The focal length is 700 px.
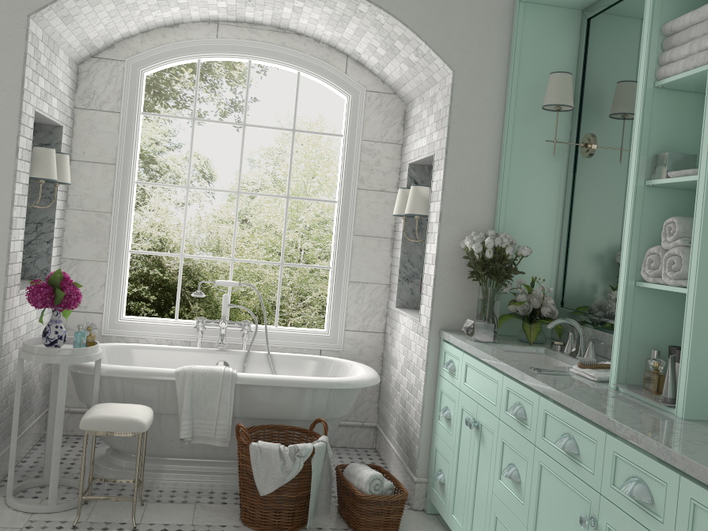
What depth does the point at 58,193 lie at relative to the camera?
193 inches

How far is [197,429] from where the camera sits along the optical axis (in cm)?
425

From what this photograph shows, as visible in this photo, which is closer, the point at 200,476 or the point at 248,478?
the point at 248,478

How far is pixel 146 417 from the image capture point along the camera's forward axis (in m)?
3.86

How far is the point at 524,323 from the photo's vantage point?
4.04 metres

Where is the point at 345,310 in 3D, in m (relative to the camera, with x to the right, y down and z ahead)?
(-0.07, 0.35, 5.52)

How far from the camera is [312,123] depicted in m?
10.5

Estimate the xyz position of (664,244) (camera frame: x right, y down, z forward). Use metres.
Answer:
(1.21, -0.08, 2.74)

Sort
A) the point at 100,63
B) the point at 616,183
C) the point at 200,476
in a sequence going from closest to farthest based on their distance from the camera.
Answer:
the point at 616,183 < the point at 200,476 < the point at 100,63

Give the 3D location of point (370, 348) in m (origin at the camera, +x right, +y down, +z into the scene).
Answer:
(0.13, 0.66, 5.57)

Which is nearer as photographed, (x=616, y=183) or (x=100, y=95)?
(x=616, y=183)

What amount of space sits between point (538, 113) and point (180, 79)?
7.05 meters

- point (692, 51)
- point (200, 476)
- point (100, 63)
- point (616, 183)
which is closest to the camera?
point (692, 51)

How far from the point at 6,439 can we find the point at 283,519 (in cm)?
178

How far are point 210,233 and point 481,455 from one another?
24.3ft

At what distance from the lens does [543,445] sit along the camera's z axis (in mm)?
2892

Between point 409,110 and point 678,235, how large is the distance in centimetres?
303

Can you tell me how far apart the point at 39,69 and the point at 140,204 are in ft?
19.9

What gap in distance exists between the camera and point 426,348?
440 cm

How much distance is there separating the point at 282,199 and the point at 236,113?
144 cm

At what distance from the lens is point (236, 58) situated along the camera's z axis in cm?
530

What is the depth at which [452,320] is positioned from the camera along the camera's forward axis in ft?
14.5

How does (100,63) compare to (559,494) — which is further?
(100,63)
